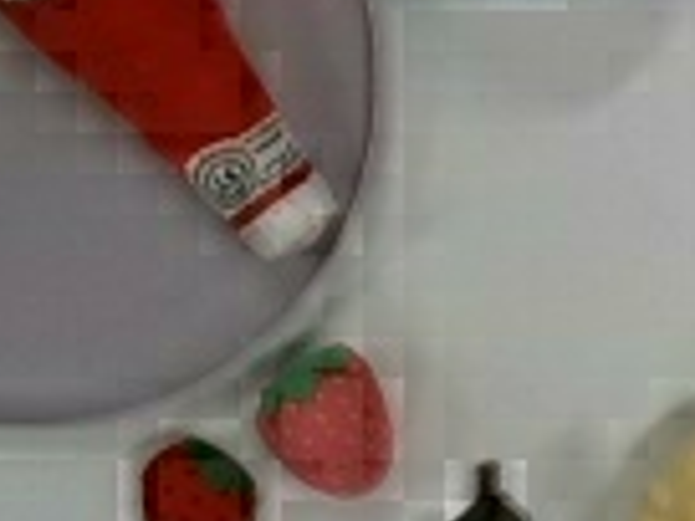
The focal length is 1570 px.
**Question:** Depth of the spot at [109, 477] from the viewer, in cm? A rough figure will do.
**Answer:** Depth: 58cm.

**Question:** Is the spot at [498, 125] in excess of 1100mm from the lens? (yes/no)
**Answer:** no

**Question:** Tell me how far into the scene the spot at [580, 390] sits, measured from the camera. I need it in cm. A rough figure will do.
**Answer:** Looks like 57cm.

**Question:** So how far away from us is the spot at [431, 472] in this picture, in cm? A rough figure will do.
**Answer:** That's 57cm.

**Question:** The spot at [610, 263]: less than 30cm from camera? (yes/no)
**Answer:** no

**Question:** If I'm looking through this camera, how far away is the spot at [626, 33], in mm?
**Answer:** It's about 576mm away.

